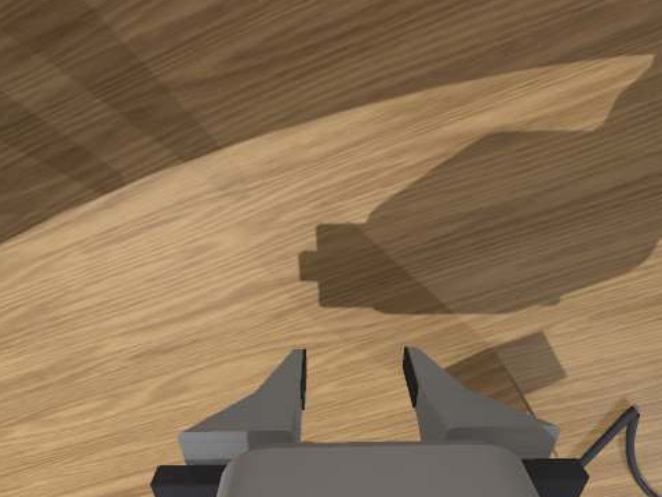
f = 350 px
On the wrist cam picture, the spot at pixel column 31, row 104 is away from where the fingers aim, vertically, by 9.8 cm up.
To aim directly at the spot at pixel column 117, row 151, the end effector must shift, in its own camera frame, up.
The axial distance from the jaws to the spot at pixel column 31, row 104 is 2.9 cm.
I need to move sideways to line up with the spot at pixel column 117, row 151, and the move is 9.4 cm to the left.
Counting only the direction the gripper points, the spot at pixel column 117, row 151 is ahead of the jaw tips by 2.9 cm.
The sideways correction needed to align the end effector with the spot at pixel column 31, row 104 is 12.2 cm to the left.
